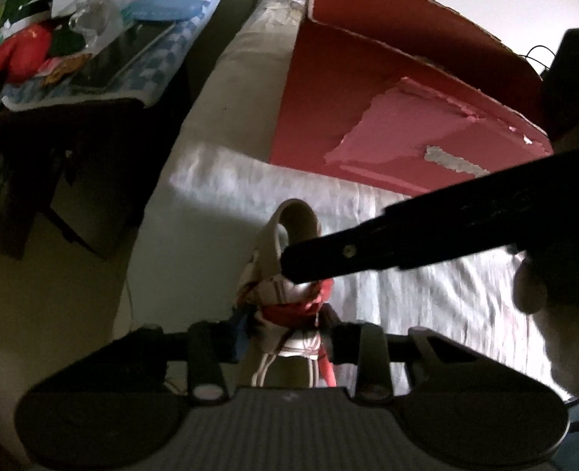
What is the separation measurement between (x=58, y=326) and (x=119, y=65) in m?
0.955

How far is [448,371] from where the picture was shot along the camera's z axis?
62 millimetres

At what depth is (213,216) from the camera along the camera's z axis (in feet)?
0.670

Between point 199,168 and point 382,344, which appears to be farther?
point 199,168

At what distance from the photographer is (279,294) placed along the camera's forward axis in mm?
131

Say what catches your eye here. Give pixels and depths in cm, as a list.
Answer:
- bedsheet [416, 291]: 21.1 cm
- dark table [74, 100]: 24.8 cm
- large red cardboard box [379, 100]: 14.7 cm
- beige looped handle [270, 248]: 14.5 cm

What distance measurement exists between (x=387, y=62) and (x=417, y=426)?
0.503 ft

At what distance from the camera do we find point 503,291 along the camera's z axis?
0.226 metres

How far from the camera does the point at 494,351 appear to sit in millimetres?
200

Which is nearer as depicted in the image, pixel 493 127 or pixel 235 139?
pixel 493 127

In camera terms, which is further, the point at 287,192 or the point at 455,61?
the point at 455,61

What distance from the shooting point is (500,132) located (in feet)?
0.467

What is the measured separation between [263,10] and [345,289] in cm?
42.8

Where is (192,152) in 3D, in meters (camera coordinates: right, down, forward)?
(-0.081, -0.070, 0.222)

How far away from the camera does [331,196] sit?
225 mm

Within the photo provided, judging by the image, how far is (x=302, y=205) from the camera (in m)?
0.153

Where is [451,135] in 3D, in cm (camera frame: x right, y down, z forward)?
(10.8, -6.7, 15.9)

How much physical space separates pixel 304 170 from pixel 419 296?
13.9cm
